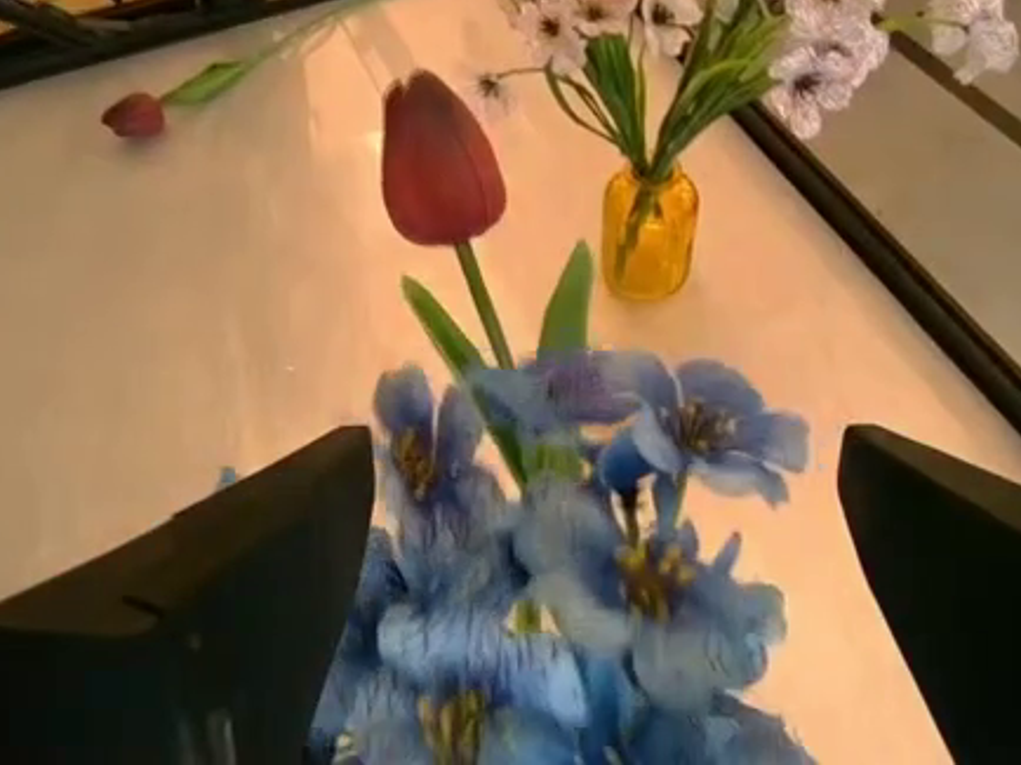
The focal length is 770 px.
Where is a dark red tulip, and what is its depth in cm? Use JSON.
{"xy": [438, 168], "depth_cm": 20.6}
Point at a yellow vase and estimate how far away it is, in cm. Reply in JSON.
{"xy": [648, 267], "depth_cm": 51.2}
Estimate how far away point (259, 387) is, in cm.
52.8
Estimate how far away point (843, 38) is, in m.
0.263
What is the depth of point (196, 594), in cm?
6.2
